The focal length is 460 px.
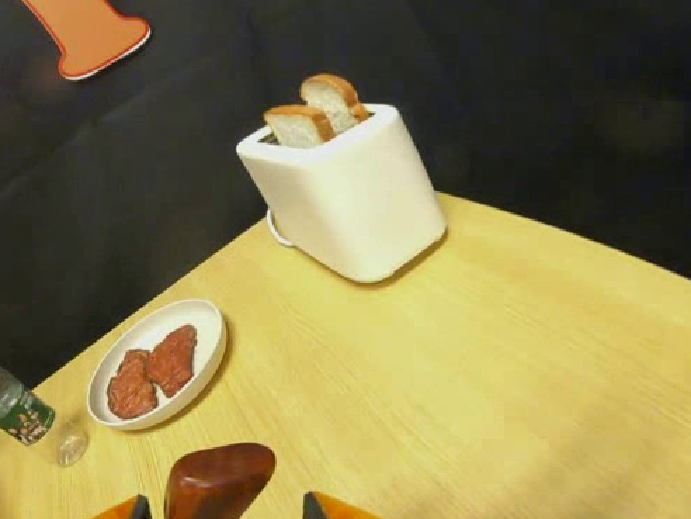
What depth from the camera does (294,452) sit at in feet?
0.994

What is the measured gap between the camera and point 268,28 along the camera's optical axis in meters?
0.654

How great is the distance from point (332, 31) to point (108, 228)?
53.7 cm

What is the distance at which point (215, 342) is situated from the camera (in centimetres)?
42.0

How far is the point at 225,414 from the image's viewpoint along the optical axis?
0.366m

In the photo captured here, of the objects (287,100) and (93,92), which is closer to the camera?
(93,92)

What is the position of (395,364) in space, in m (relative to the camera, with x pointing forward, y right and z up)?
(0.339, 0.041, -0.089)

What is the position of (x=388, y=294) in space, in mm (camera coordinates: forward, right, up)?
(412, 40, -35)

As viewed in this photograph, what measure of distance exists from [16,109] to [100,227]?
0.253 meters

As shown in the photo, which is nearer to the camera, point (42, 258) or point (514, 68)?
point (42, 258)

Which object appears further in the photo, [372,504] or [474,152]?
[474,152]

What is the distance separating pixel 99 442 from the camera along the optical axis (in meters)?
0.395

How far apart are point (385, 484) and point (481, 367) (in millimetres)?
110

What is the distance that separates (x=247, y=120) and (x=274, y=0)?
0.816 ft

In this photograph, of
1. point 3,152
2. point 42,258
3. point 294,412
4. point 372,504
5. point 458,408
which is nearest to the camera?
point 372,504

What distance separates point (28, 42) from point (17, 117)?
0.136m

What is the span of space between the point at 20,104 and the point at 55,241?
0.823 feet

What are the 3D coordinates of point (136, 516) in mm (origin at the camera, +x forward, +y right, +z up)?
(106, -58, -89)

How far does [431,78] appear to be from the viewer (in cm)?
82.5

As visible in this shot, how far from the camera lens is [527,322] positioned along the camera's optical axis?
12.43 inches

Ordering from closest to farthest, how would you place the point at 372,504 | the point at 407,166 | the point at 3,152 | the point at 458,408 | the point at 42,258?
1. the point at 372,504
2. the point at 458,408
3. the point at 407,166
4. the point at 3,152
5. the point at 42,258

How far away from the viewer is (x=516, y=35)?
2.094 feet

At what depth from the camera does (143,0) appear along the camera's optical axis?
0.542 meters
